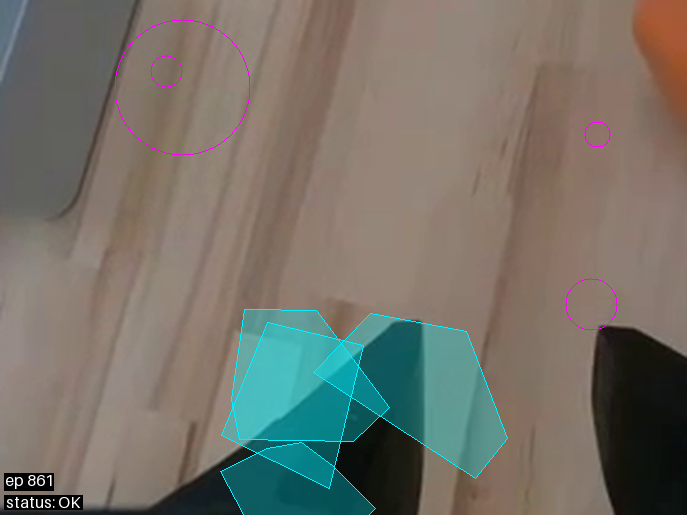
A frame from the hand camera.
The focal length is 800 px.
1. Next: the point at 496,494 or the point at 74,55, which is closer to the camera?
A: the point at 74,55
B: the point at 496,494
B
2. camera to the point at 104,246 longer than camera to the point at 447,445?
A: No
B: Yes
B
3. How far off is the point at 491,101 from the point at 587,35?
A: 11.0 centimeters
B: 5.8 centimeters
B
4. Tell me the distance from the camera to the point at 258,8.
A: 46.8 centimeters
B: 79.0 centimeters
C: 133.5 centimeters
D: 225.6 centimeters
A
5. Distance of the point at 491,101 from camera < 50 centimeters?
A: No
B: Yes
B
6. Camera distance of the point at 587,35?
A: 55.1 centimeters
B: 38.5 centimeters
B
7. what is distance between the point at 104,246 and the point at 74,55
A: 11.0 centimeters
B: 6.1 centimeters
A
